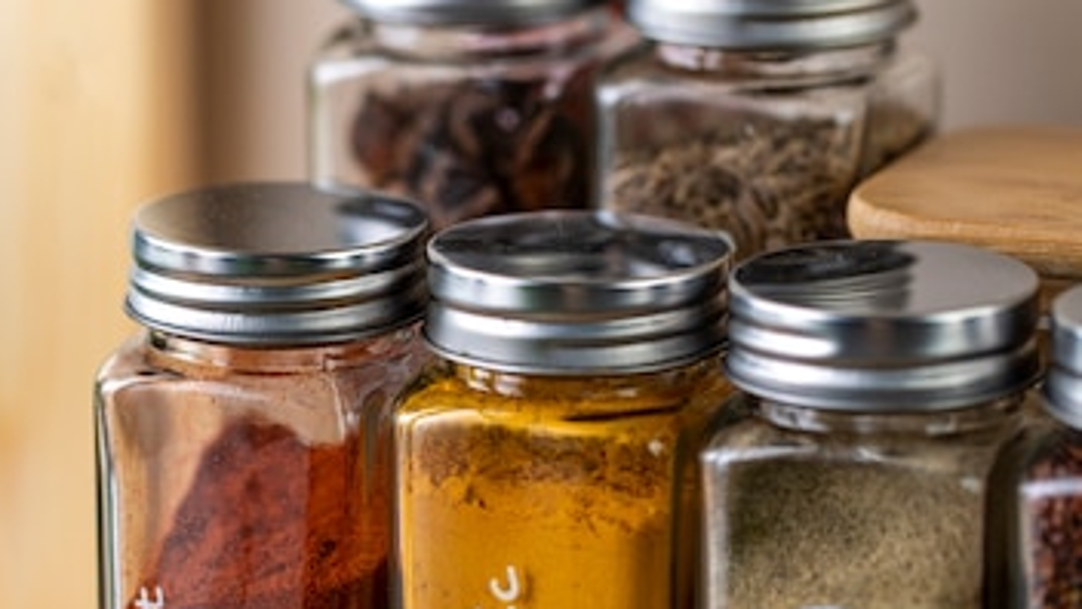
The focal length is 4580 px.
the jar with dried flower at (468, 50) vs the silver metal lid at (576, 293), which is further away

jar with dried flower

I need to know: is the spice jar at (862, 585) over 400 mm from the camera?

Yep

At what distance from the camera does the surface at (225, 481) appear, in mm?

634

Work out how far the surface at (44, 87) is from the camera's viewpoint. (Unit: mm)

861

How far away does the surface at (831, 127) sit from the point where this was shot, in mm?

677

